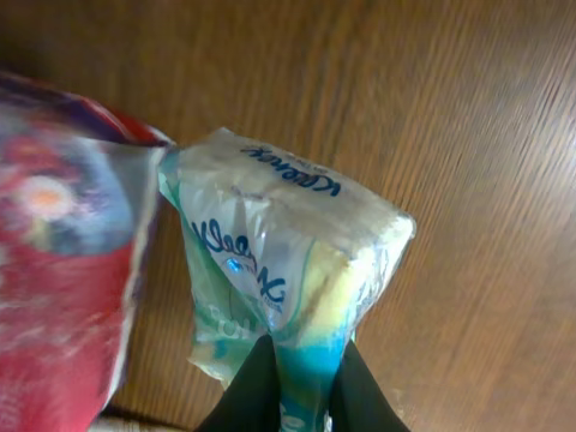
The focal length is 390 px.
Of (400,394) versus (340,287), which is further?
(400,394)

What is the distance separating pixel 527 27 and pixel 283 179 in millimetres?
122

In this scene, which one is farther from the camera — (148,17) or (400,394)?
(400,394)

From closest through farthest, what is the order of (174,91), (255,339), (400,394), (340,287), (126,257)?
(340,287) → (255,339) → (126,257) → (174,91) → (400,394)

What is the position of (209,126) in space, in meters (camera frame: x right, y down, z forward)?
(-0.032, -0.037, 0.160)

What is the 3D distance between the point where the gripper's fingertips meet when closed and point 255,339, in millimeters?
16

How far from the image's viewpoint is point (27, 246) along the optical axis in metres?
0.116

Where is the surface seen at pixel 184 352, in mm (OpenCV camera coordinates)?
(-49, 64, 185)

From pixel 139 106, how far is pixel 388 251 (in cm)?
12.4

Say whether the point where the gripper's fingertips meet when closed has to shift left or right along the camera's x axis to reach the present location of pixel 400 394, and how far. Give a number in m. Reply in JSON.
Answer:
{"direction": "right", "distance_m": 0.051}

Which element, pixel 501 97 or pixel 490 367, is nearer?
pixel 501 97

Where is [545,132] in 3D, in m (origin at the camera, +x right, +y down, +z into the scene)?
(0.102, -0.033, 0.150)

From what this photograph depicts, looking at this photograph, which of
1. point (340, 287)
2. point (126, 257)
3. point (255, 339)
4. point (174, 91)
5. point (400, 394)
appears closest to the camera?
point (340, 287)

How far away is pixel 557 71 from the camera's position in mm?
145

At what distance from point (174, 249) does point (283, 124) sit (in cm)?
7.2

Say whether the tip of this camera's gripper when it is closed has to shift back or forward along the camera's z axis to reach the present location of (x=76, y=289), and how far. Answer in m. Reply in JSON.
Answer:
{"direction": "forward", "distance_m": 0.030}

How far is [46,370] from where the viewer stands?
0.420 ft

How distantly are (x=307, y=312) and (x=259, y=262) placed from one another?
0.60 inches

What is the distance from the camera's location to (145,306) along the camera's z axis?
0.596 ft

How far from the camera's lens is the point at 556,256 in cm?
16.1

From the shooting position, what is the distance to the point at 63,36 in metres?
0.157

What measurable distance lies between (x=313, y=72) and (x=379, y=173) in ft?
0.158

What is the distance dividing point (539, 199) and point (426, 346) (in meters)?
0.079

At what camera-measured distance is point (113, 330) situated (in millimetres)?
143

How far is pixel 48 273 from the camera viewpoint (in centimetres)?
12.0

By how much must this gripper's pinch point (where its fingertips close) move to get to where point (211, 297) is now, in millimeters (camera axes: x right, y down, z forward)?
(-23, -12, 14)

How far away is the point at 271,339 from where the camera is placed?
0.088m
